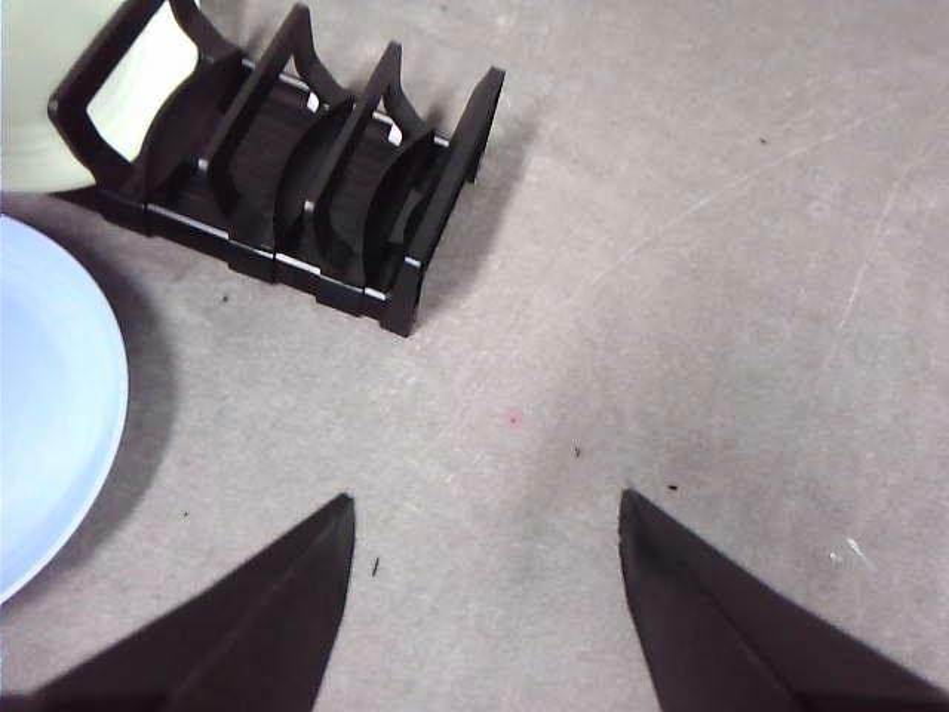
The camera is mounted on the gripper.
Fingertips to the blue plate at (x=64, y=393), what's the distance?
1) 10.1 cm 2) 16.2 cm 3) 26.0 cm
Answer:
3
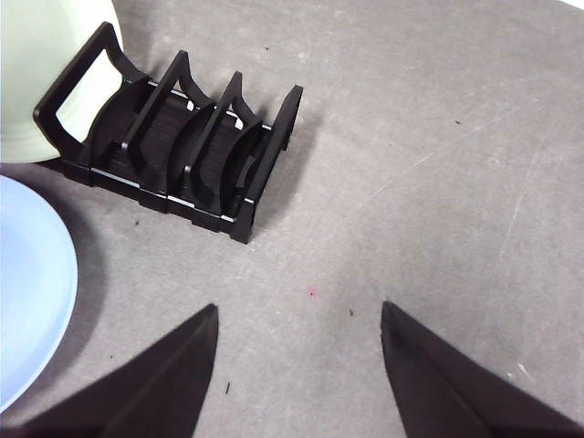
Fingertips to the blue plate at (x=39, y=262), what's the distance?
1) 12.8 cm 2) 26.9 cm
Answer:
2
